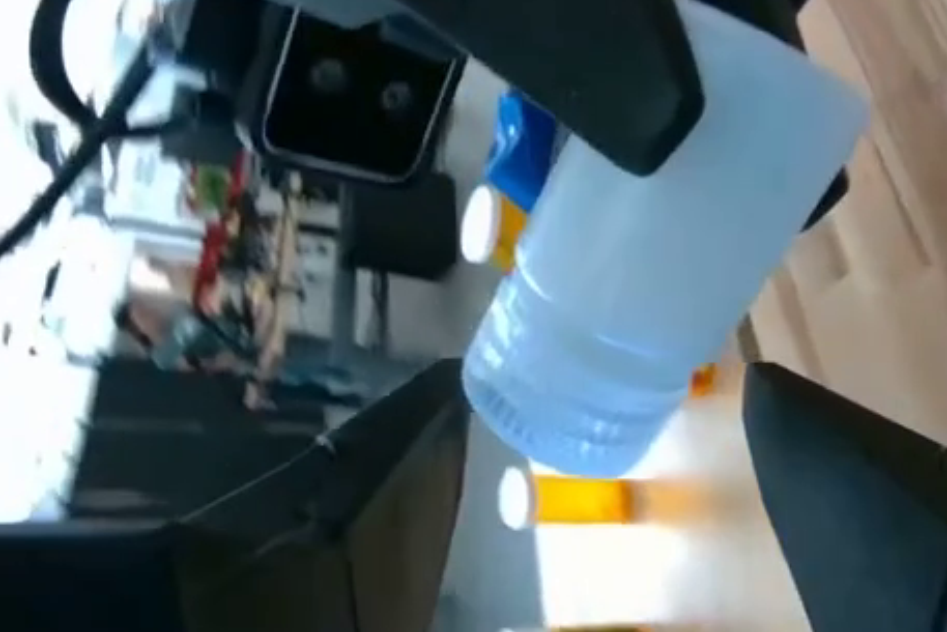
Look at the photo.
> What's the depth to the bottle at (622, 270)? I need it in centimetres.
10 cm
